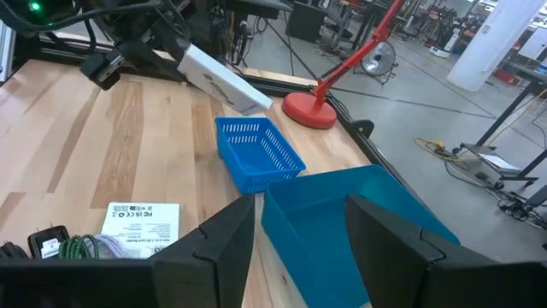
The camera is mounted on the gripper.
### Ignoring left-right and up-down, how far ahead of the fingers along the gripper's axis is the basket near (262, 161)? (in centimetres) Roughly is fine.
The basket near (262, 161): 40 centimetres.

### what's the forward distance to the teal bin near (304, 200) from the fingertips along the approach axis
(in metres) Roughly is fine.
It's 0.30 metres.

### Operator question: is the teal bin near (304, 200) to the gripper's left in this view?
no

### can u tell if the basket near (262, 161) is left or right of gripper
Looks like left.

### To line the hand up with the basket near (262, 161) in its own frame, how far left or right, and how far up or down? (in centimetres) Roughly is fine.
The in-plane displacement from the gripper axis to the basket near (262, 161) amounts to 3 centimetres to the left and 14 centimetres down.

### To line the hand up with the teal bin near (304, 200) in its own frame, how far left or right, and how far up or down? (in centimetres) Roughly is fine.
It's 4 centimetres to the right and 17 centimetres down.

